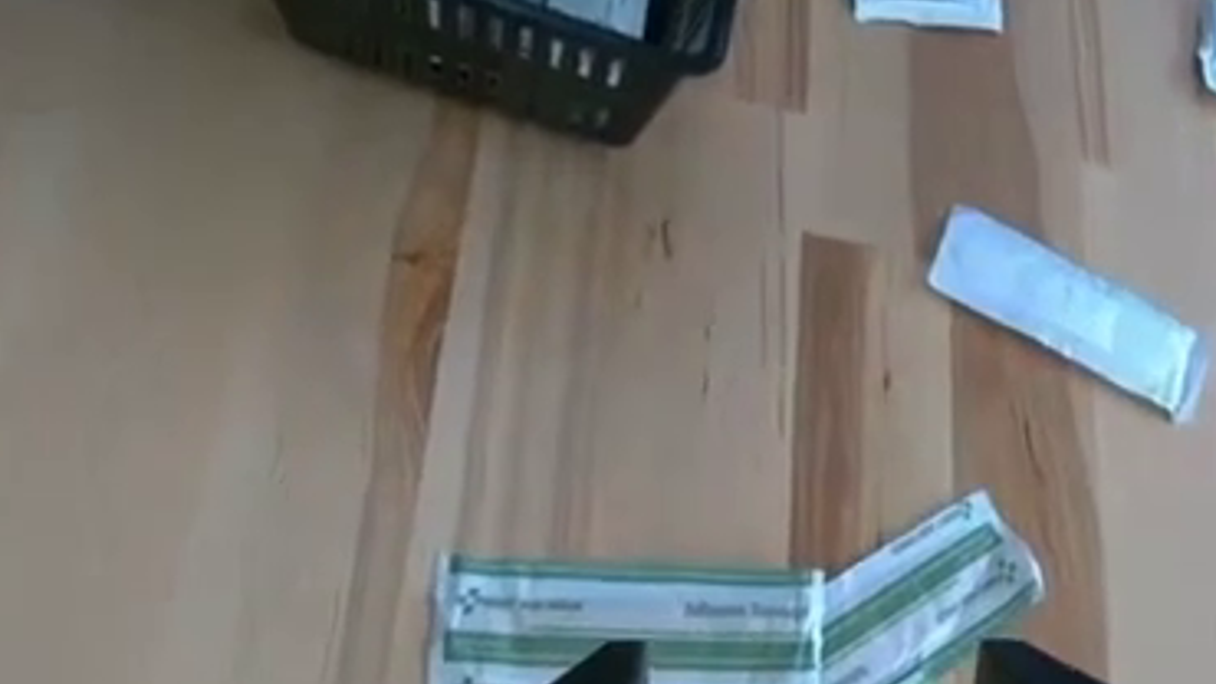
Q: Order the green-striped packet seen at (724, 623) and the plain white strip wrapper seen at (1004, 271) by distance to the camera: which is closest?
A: the green-striped packet
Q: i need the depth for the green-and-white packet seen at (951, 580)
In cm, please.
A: roughly 26.9 centimeters
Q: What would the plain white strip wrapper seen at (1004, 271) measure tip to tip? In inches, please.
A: roughly 3.4 inches
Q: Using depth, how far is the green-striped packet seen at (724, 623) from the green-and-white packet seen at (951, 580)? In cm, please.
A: roughly 6.1 centimeters
